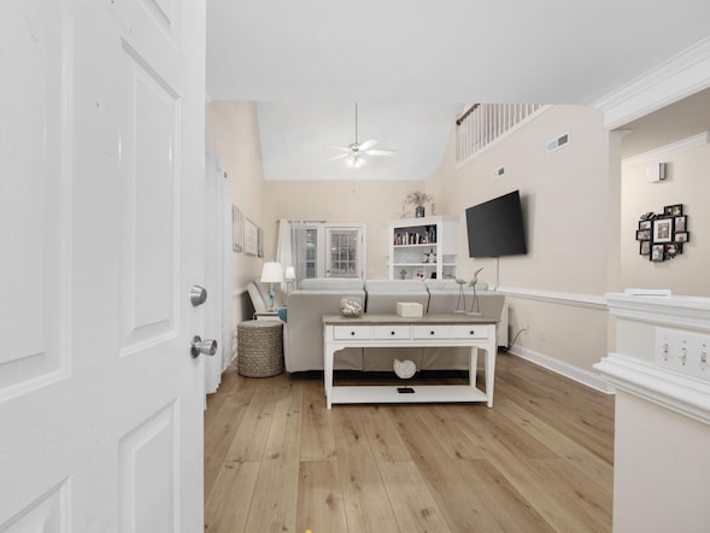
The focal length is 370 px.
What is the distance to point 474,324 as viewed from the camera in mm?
2828

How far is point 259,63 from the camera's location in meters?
2.67

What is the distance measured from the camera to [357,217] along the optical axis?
7.68 m

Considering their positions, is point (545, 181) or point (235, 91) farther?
point (545, 181)

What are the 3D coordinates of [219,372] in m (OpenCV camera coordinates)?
(-1.17, 0.92, 3.25)

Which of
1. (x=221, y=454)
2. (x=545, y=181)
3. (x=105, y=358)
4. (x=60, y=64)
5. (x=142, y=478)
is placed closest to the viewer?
(x=60, y=64)

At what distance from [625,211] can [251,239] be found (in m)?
4.85

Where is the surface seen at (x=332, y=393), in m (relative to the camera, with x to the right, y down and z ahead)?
(-0.18, 0.99, 2.90)

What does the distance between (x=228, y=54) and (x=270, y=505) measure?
2709 mm

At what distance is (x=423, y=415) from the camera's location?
2.68 metres

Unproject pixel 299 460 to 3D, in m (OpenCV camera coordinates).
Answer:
(-0.30, 1.06, 2.05)

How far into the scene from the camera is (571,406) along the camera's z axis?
283 cm

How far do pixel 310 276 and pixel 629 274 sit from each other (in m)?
5.25

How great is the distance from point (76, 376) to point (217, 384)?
9.30 ft

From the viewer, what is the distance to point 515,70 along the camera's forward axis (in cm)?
274

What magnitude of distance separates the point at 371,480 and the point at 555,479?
92 cm

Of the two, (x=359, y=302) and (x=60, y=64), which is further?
(x=359, y=302)

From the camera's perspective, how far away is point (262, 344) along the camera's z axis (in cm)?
355

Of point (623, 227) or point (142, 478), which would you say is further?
point (623, 227)

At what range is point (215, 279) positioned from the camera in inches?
127

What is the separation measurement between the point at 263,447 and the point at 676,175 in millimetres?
4418

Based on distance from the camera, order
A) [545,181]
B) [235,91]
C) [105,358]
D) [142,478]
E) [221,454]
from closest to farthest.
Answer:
1. [105,358]
2. [142,478]
3. [221,454]
4. [235,91]
5. [545,181]

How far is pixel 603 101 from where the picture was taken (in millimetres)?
3138
